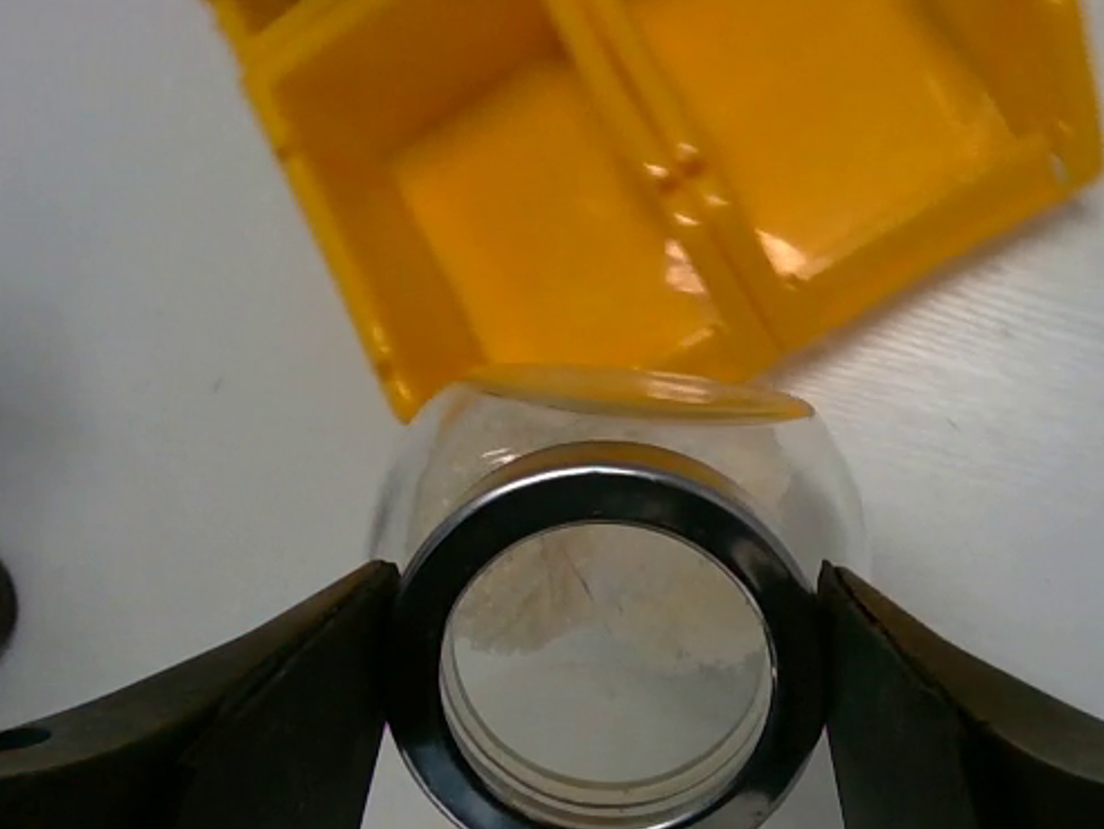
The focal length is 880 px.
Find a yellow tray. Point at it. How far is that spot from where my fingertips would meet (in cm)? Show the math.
Where the fingertips would meet: at (610, 581), depth ~ 14.9 cm
Yellow tray: at (663, 151), depth ~ 27.1 cm
Ahead = object depth - fingertip depth = 27.1 - 14.9 = 12.2 cm
Right of the fingertips ~ 1.1 cm
Down from the fingertips ~ -12.0 cm
Distance = sqrt(ahead**2 + right**2 + down**2) = sqrt(12.2**2 + 1.1**2 + (-12.0)**2) = 17.1 cm
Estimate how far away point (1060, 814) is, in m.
0.062
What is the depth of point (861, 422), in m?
0.330
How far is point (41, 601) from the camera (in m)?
0.432
